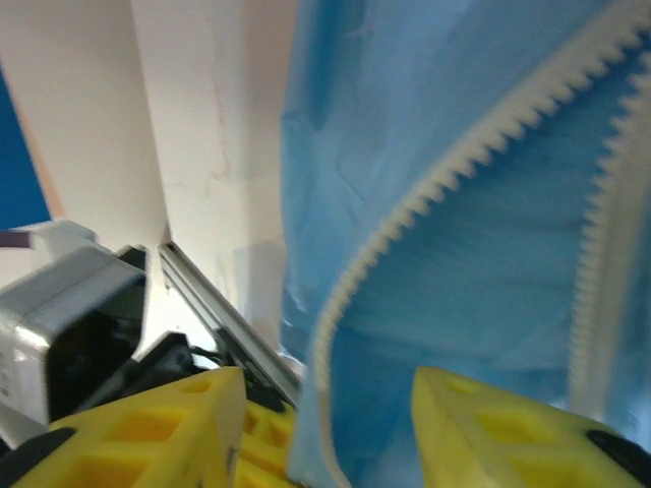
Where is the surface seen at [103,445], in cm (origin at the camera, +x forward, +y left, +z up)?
(6.0, 3.3, -3.1)

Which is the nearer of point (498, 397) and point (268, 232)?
point (498, 397)

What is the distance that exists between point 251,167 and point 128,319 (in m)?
0.184

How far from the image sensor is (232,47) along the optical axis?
0.893 ft

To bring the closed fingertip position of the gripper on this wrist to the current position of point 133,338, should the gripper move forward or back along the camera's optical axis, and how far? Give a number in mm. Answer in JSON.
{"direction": "forward", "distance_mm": 48}

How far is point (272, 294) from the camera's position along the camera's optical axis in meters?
0.332

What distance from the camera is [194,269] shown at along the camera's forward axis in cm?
52.5

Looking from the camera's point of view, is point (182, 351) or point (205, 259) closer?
point (182, 351)

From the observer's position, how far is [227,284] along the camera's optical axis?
41.7 centimetres

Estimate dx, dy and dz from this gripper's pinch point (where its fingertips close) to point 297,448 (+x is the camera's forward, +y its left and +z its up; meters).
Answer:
(0.048, 0.011, -0.040)

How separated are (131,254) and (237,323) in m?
0.300

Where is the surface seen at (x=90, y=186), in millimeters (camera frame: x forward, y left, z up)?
(523, 308, 76)

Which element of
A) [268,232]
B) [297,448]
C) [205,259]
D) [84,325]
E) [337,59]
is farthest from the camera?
[205,259]

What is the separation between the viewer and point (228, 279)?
40.9 centimetres

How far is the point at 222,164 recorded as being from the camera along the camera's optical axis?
0.340 m

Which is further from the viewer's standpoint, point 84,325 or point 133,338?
point 133,338

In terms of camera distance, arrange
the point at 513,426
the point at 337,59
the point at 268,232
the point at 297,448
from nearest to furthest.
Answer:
the point at 513,426 → the point at 297,448 → the point at 337,59 → the point at 268,232

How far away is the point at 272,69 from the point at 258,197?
0.095 m

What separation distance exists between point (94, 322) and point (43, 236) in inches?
1.41

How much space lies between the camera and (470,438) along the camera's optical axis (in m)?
0.062

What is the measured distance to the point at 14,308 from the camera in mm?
105

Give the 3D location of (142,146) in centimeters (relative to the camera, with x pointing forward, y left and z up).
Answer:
(54.5, 24.8, 13.3)

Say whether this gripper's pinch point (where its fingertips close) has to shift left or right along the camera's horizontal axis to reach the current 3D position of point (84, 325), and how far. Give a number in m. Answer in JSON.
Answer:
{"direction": "left", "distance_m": 0.070}

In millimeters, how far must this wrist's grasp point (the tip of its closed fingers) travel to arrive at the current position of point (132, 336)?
83

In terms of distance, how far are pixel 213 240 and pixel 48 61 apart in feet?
0.940

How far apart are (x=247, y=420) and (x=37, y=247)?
9.6 cm

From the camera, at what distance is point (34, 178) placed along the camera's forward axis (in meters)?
0.482
